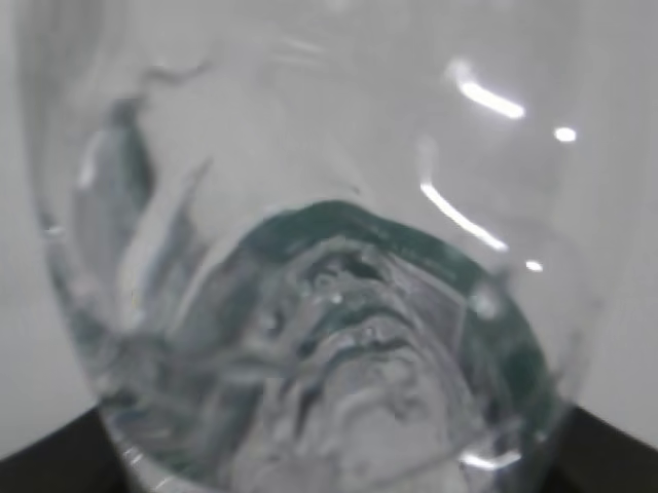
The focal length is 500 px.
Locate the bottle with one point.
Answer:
(330, 267)

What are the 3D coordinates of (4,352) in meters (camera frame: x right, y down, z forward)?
(-0.153, 0.058, 0.237)

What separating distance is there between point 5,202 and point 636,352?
0.435m

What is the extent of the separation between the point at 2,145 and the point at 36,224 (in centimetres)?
4.9

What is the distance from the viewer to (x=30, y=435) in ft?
0.756

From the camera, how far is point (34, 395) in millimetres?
240

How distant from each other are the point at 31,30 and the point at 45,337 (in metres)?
0.197

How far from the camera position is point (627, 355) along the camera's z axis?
0.389 m

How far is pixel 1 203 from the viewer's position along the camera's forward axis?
10.58 inches

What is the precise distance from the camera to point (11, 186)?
279 millimetres

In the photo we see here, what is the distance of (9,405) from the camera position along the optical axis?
22.9 cm

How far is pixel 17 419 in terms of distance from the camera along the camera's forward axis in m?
0.229

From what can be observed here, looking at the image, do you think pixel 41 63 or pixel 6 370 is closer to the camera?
pixel 6 370

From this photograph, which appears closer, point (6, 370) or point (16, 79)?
point (6, 370)

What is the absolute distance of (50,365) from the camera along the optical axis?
0.832 ft

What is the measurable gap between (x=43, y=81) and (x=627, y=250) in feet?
1.328

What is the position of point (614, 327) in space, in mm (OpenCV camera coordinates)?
(216, 75, 388)
